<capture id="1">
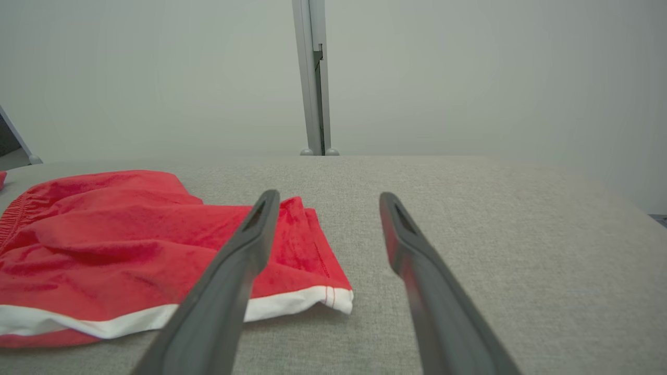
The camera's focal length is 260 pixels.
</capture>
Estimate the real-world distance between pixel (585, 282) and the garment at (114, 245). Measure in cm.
35.3 cm.
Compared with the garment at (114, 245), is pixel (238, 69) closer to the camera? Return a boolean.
False
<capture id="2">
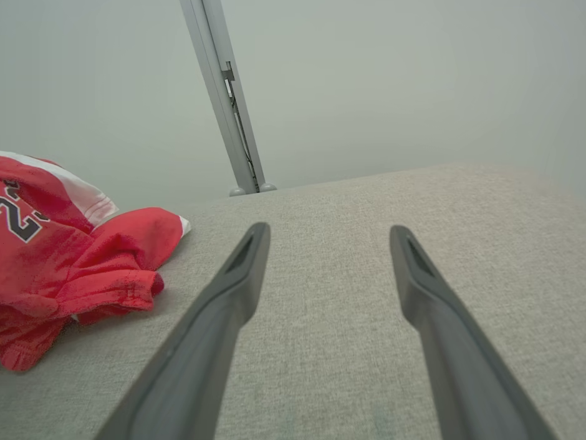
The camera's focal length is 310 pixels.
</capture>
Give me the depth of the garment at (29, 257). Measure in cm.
21.1 cm.
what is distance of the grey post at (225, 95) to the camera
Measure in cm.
61.0 cm.
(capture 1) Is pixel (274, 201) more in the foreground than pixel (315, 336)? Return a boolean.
True
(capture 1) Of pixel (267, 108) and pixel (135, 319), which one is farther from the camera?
Pixel (267, 108).
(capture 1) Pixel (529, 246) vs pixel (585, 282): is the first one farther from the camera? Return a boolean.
True
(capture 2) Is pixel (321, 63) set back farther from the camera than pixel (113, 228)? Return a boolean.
True
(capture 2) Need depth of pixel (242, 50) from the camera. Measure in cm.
55.6 cm.
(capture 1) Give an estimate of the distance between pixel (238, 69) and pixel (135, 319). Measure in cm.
58.3 cm.
